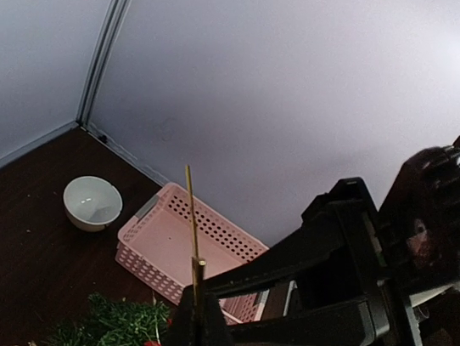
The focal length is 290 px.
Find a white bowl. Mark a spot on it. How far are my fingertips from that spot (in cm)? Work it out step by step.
Where the fingertips would meet: pixel (198, 305), depth ≈ 9.3 cm
White bowl: pixel (92, 203), depth ≈ 56.1 cm
Forward = object depth - fingertip depth = 56.1 - 9.3 = 46.8 cm
Right of the fingertips ≈ -21.4 cm
Down from the fingertips ≈ 4.2 cm
Total distance = √(forward² + right² + down²) = √(46.8² + (-21.4)² + 4.2²) = 51.6 cm
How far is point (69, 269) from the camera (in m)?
0.451
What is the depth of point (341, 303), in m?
0.101
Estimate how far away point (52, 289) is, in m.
0.409
